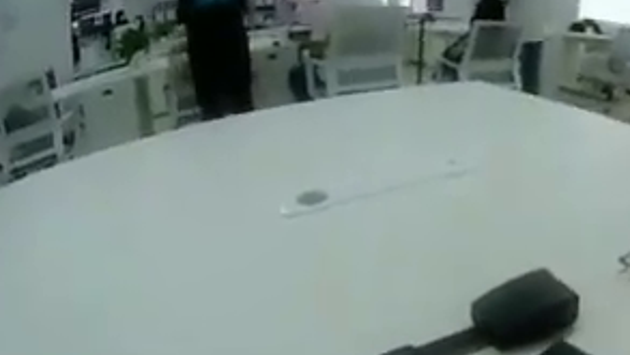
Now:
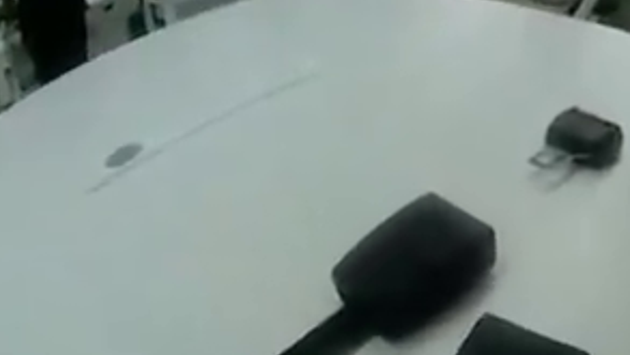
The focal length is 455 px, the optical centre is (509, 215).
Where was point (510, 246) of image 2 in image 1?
[590, 310]
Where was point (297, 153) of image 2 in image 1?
[453, 227]
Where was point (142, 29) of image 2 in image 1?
[303, 83]
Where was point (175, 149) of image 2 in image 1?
[357, 204]
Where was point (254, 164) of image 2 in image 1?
[421, 228]
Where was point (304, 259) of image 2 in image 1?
[451, 295]
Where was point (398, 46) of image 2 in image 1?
[538, 156]
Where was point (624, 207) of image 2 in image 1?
out of view
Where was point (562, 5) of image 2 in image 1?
out of view
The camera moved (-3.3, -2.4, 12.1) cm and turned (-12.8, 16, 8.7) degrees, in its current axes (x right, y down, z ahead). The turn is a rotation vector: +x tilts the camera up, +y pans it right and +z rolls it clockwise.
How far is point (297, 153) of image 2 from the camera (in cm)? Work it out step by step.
Match in image 1: (453, 227)
Lens distortion: too large to triangulate
Estimated depth: about 31.2 cm
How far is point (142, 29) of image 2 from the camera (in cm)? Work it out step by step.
Match in image 1: (303, 83)
Lens distortion: too large to triangulate
Estimated depth: about 169.8 cm
